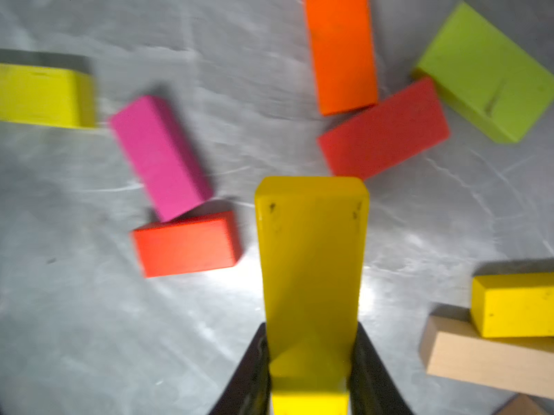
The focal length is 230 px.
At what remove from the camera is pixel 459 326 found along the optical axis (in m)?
0.13

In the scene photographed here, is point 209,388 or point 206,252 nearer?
point 206,252

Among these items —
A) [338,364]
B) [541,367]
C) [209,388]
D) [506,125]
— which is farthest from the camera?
[209,388]

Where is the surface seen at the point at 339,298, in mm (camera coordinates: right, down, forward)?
(19, 26, 70)

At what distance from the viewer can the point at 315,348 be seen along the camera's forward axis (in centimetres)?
7.7

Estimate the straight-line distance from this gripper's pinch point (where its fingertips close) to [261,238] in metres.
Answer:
0.05

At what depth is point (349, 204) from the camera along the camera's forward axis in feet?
0.20

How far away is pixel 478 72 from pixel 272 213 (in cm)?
12.1

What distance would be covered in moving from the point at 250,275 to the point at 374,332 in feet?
0.29

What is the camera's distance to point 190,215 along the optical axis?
156mm

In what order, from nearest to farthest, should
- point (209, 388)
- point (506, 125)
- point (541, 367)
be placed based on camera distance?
point (506, 125)
point (541, 367)
point (209, 388)

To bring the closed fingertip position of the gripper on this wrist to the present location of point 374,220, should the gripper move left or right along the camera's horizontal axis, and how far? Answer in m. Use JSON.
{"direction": "right", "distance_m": 0.048}

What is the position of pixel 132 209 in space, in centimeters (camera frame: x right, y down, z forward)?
(-9.3, 0.1, 16.3)

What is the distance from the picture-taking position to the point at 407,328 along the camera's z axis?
0.478 feet

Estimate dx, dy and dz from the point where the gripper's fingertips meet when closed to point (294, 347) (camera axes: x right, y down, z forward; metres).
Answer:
(-0.004, -0.006, -0.018)

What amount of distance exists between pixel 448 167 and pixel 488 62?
0.160ft

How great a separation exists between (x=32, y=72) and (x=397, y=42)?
197mm

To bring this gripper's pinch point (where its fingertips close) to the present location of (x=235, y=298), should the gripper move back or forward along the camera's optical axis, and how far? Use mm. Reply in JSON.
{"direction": "forward", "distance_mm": 68}

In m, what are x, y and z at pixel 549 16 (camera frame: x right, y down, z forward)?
(0.135, -0.089, 0.100)

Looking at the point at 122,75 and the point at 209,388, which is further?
the point at 209,388

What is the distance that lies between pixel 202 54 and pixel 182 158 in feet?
0.18

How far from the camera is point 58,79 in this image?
13.8 cm

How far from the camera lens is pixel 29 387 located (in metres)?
0.21

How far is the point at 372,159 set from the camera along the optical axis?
11.5cm

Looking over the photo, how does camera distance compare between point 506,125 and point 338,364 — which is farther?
point 506,125

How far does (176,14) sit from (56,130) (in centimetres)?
10.2

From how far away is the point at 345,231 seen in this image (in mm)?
62
